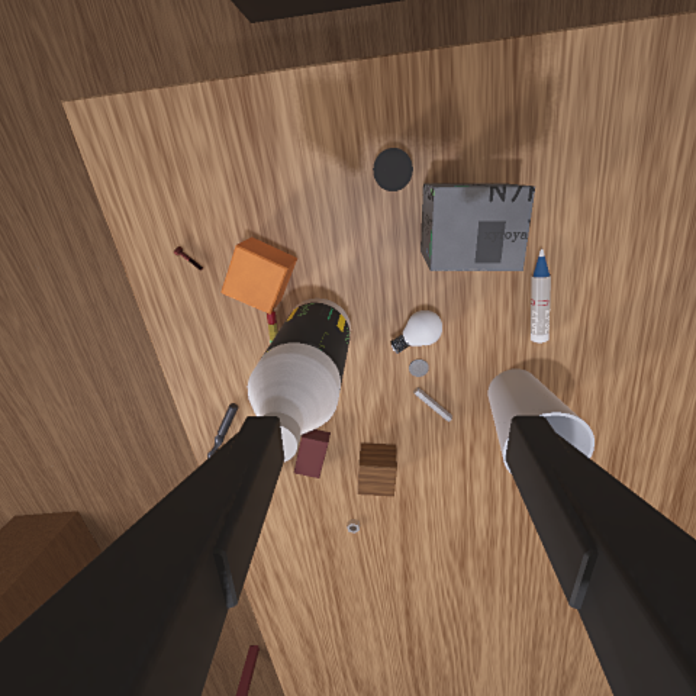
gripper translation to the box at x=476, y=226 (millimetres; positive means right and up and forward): [69, 24, 225]
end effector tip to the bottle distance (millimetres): 188
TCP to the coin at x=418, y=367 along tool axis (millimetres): 310
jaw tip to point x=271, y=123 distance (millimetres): 343
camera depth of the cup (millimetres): 364
